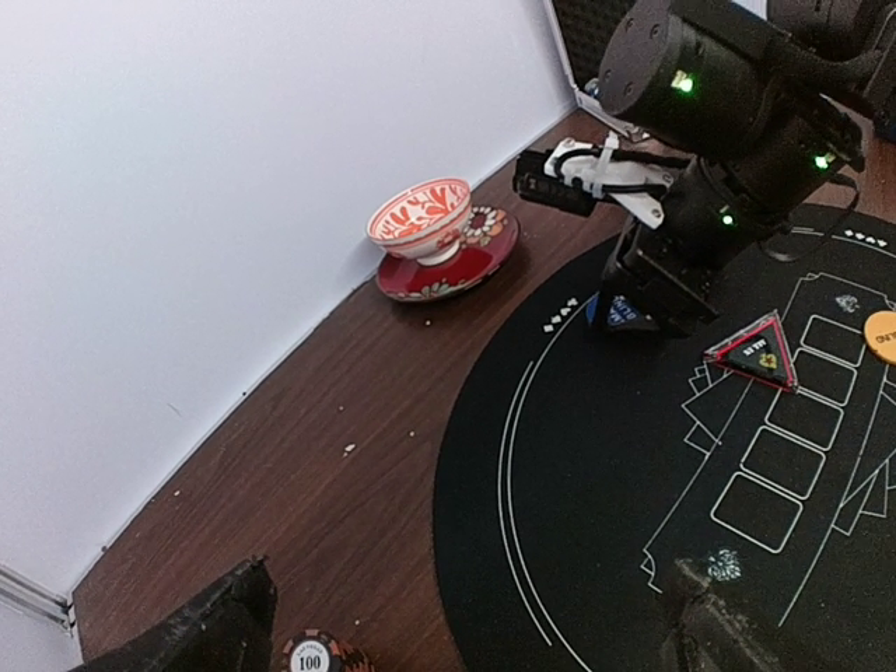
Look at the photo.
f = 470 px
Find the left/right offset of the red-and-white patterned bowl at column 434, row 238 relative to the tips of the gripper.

3.0 centimetres to the left

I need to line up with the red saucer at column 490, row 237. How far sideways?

2.5 centimetres to the right

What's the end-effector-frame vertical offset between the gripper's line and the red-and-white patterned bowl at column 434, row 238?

0.3 centimetres up

